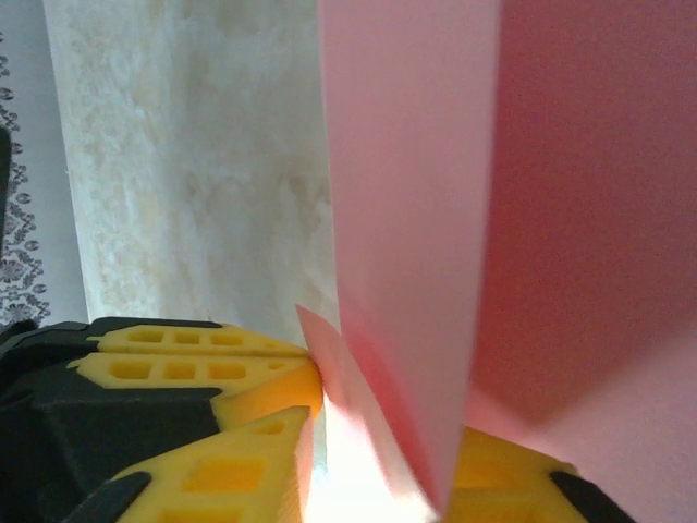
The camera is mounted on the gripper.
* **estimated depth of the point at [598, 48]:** 2.9 inches
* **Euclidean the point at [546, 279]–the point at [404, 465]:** 1.8 inches
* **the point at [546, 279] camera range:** 3.4 inches
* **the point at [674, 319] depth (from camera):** 2.8 inches
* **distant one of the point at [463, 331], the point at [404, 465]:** the point at [463, 331]
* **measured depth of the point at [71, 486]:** 3.9 inches
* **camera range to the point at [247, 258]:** 7.3 inches
